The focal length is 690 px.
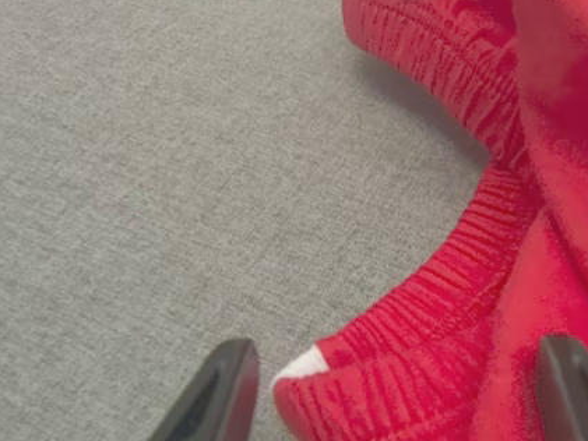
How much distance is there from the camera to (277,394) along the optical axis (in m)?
0.12

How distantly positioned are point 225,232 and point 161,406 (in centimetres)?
4.7

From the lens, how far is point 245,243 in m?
0.17

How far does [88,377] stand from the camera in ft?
0.49

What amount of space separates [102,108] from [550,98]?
13.9cm

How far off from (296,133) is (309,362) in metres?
0.09

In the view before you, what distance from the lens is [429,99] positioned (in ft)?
0.65

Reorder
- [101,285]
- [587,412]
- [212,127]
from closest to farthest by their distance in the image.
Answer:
[587,412]
[101,285]
[212,127]

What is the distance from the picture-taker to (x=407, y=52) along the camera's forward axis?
182 millimetres

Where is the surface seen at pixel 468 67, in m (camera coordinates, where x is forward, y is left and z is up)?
(0.164, -0.041, 0.036)

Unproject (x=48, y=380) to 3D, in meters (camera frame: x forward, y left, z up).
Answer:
(0.152, 0.052, -0.034)

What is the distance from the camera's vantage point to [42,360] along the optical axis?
155 millimetres

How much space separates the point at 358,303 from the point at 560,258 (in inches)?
1.93

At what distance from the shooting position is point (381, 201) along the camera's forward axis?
172 mm

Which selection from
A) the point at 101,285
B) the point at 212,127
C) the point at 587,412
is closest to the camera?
the point at 587,412

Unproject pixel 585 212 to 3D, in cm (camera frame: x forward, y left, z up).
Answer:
(11.5, -5.0, 0.2)

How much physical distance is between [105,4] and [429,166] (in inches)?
5.72

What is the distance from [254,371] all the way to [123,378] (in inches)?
2.25

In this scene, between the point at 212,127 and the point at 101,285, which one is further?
the point at 212,127

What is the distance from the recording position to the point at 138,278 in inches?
6.55

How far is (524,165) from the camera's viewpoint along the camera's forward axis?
150 millimetres
